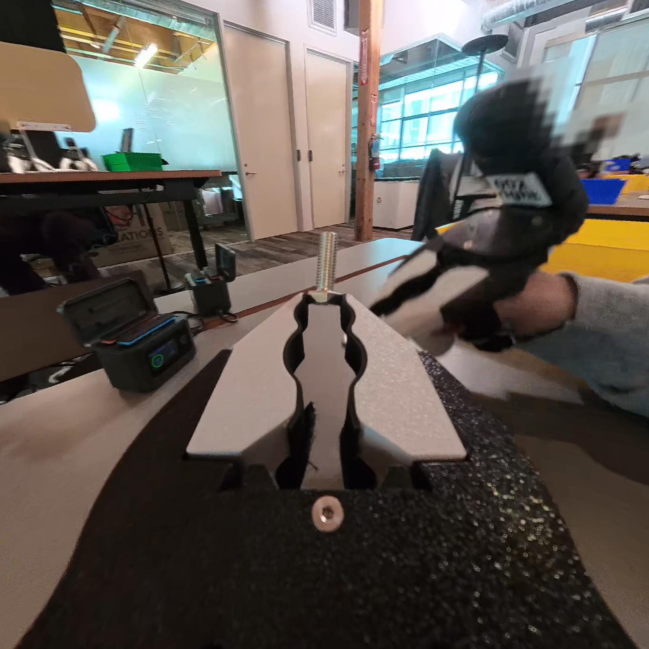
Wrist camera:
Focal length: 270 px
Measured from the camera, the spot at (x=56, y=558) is 0.15 m away.
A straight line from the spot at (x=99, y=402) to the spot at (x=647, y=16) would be 7.10 m long.
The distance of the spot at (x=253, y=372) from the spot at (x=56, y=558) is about 0.18 m.
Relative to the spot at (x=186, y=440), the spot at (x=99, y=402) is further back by 0.19 m.
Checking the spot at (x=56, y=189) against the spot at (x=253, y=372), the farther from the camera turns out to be the spot at (x=56, y=189).
